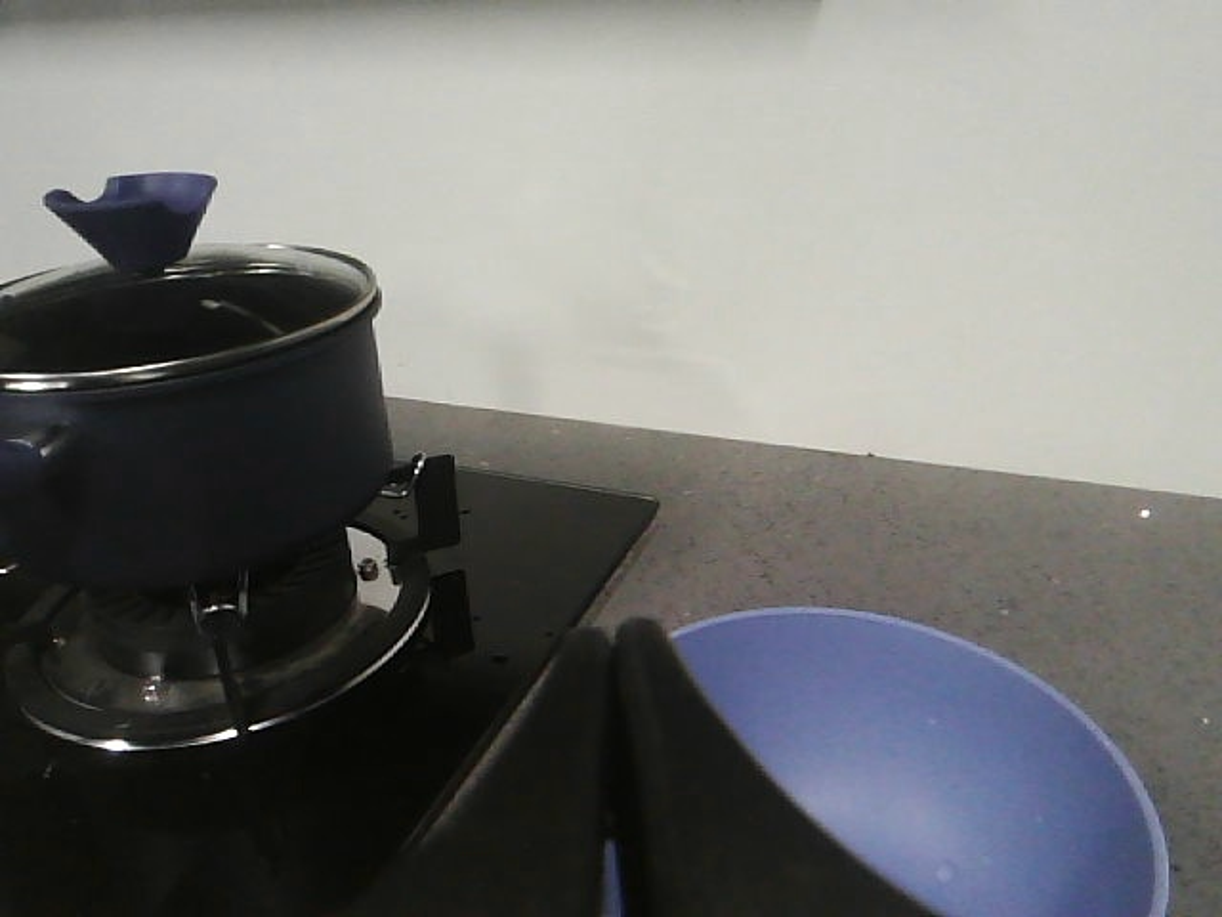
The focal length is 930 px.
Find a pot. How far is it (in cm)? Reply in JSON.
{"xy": [182, 449], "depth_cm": 32.5}
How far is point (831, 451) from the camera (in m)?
0.598
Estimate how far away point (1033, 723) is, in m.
0.272
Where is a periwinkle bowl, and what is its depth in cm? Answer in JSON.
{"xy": [917, 774], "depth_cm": 30.2}
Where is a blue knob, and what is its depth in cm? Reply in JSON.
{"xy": [132, 214], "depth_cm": 35.7}
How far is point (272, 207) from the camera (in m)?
0.671
